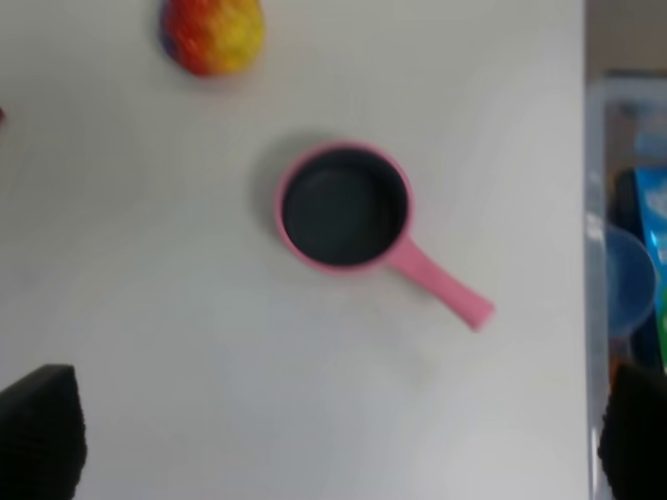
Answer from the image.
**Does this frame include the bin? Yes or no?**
yes

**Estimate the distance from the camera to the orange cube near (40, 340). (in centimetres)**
I don't see the orange cube anywhere in the frame.

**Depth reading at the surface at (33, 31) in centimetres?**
Looks like 44 cm.

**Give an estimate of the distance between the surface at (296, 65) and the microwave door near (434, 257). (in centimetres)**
I don't see the microwave door anywhere in the frame.

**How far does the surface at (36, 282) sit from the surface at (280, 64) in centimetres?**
Roughly 22 cm.

